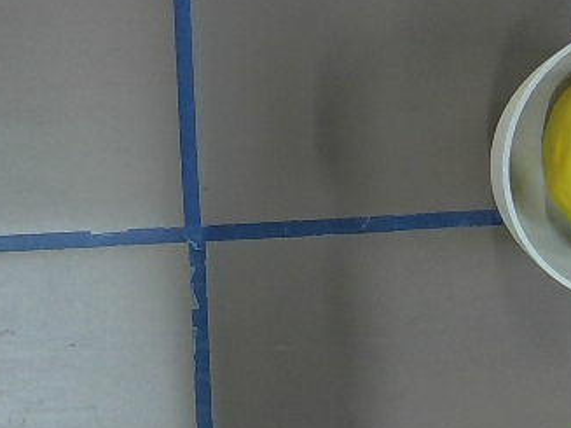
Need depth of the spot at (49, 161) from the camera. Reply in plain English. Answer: From the lens, the spot at (49, 161) is about 47.0 cm away.
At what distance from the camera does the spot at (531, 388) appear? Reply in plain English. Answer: The z-distance from the camera to the spot at (531, 388) is 53.1 cm.
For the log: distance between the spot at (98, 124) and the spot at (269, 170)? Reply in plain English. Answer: The spot at (98, 124) and the spot at (269, 170) are 10.6 cm apart.
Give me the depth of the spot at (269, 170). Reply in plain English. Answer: In camera coordinates, the spot at (269, 170) has a depth of 49.1 cm.
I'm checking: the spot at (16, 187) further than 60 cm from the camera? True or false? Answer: False.
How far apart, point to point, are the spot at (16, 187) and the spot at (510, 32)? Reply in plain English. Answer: The spot at (510, 32) lies at a distance from the spot at (16, 187) of about 31.0 cm.
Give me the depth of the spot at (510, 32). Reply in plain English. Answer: Along the camera's viewing axis, the spot at (510, 32) is 50.7 cm out.
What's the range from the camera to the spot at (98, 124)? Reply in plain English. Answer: Seen from the camera, the spot at (98, 124) lies at a depth of 47.2 cm.
